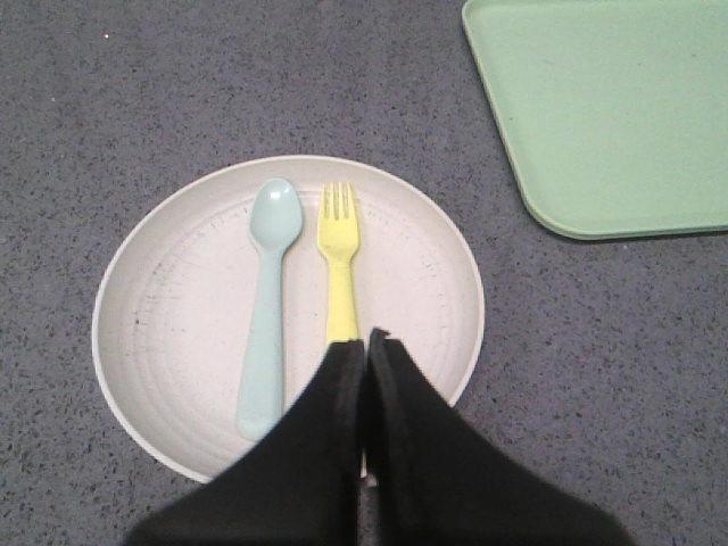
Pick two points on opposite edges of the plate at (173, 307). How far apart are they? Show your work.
Real size ≈ 19.7 cm
Edges: (95, 363), (467, 245)
Apparent size = sqrt((467 - 95)^2 + (363 - 245)^2) = 390 px
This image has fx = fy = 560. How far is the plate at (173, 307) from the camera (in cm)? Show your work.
Distance from the camera = focal length * real size / apparent size = 560 * 19.7 / 390 = 28.3 cm
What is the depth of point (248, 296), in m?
0.321
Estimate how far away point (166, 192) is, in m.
0.365
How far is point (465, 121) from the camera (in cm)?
40.6
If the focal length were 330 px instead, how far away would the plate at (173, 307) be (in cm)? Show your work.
Distance from the camera = focal length * real size / apparent size = 330 * 19.7 / 390 = 16.7 cm
